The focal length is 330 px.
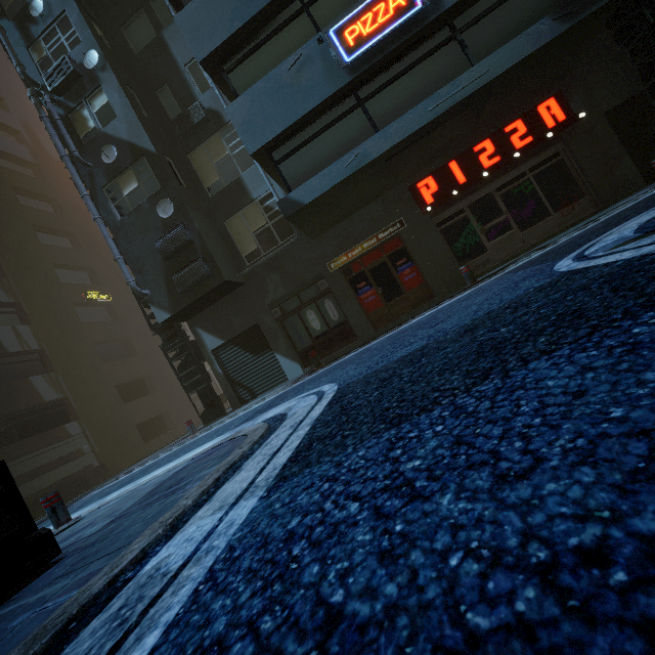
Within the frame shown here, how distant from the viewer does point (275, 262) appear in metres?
12.1

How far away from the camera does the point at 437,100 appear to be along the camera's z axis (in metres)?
7.86

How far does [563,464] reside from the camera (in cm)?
80

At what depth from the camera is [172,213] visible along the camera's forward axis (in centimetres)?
1116

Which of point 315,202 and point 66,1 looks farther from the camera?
point 66,1

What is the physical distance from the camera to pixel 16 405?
1584cm

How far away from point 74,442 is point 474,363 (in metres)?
21.8

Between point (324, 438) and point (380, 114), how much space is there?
29.5 feet

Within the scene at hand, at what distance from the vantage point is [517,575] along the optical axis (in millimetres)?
593

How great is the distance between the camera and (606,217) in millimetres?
7230

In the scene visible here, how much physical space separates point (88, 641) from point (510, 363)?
6.91ft

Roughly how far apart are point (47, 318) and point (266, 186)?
1680 cm

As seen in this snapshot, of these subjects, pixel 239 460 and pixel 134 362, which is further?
pixel 134 362

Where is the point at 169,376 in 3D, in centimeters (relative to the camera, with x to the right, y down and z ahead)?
(-1249, 384, 2586)

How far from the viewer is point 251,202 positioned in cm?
1216

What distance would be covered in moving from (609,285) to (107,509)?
6.26m

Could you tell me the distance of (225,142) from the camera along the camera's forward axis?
12289 mm

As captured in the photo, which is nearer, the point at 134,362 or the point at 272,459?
the point at 272,459

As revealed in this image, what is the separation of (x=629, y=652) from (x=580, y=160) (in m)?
13.1

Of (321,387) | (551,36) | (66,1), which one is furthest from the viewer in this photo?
(66,1)

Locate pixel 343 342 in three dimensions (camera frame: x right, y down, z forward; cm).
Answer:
(59, 55, 1212)

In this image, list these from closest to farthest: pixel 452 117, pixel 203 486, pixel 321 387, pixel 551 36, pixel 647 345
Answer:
pixel 647 345, pixel 203 486, pixel 321 387, pixel 551 36, pixel 452 117

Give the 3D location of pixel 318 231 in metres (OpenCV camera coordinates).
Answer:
(-0.30, -3.28, 11.23)
